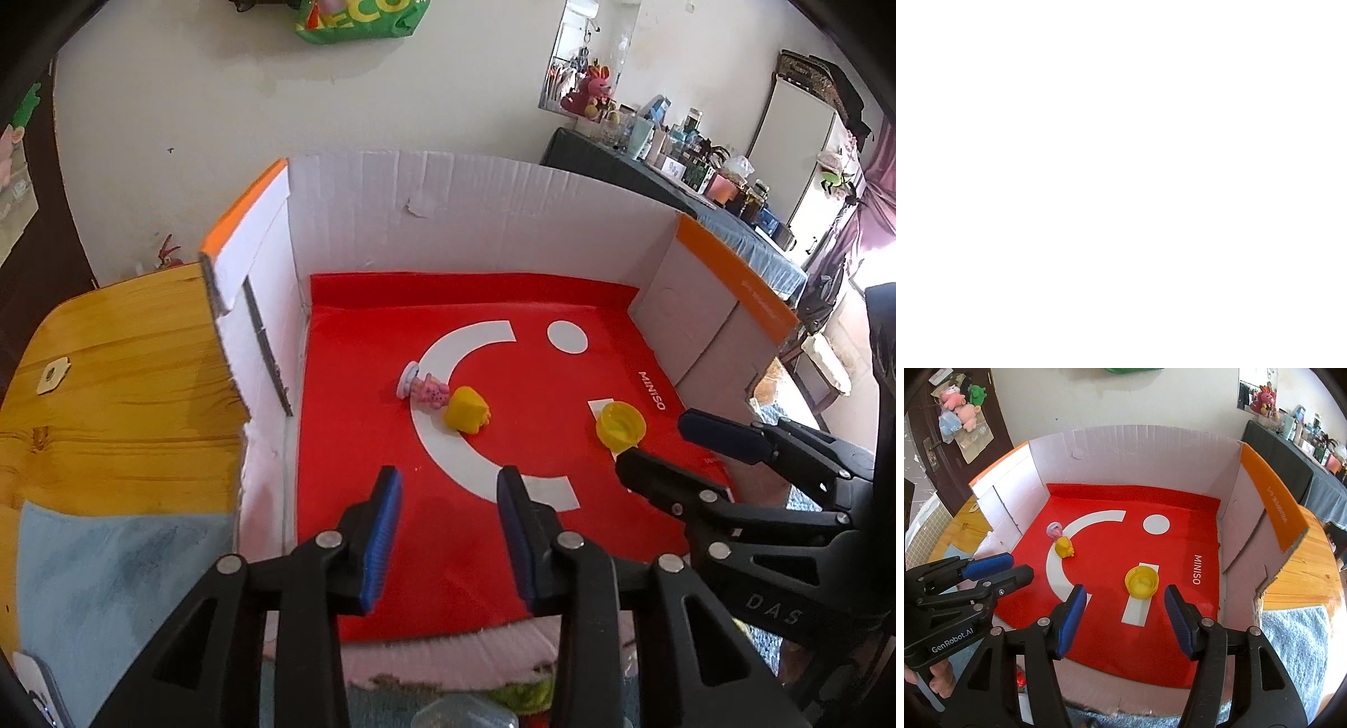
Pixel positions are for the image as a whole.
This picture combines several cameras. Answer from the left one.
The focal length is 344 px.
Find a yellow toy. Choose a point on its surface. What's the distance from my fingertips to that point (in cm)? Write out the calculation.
Where the fingertips would meet: pixel (448, 478), depth ≈ 13.1 cm
Yellow toy: pixel (468, 416), depth ≈ 17.0 cm
Forward = object depth - fingertip depth = 17.0 - 13.1 = 3.9 cm
Right of the fingertips ≈ 1.0 cm
Down from the fingertips ≈ -2.1 cm
Straight-line distance = √(forward² + right² + down²) = √(3.9² + 1.0² + (-2.1)²) = 4.5 cm
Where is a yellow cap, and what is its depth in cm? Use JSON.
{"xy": [619, 429], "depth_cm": 18.5}
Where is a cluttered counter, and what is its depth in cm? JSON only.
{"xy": [701, 169], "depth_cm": 79.7}
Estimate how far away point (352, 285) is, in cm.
20.9
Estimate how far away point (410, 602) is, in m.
0.12
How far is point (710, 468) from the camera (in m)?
0.17
